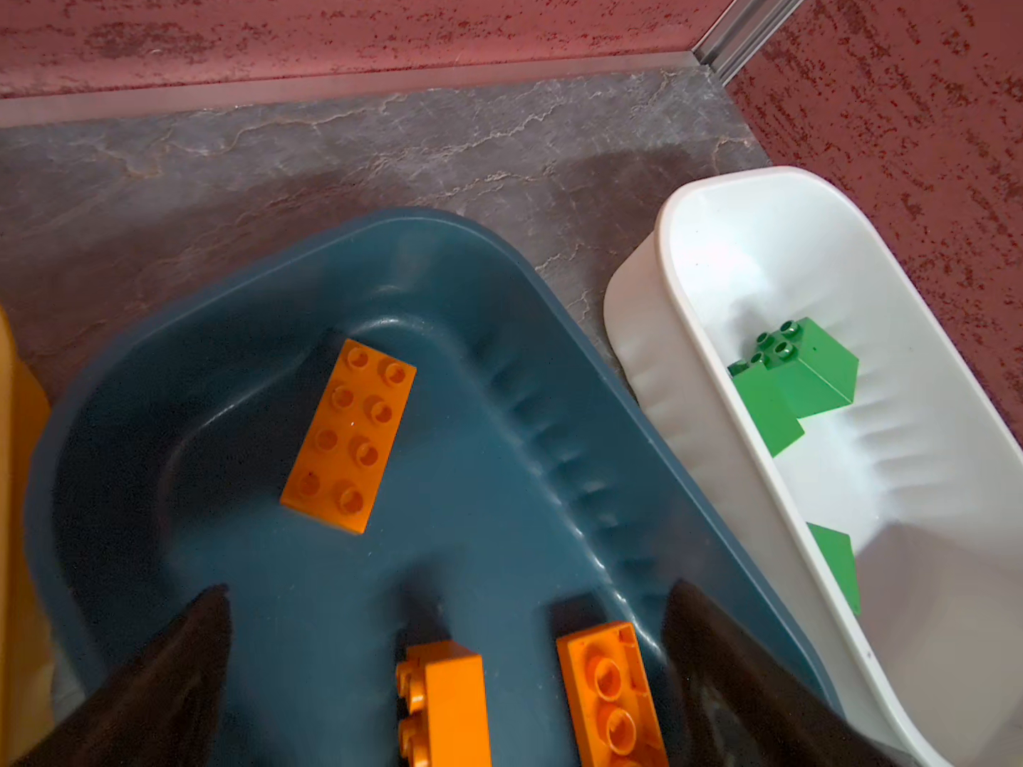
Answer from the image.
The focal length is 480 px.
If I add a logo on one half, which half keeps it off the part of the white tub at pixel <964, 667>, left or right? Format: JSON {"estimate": "left"}
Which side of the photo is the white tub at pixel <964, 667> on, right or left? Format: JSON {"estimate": "right"}
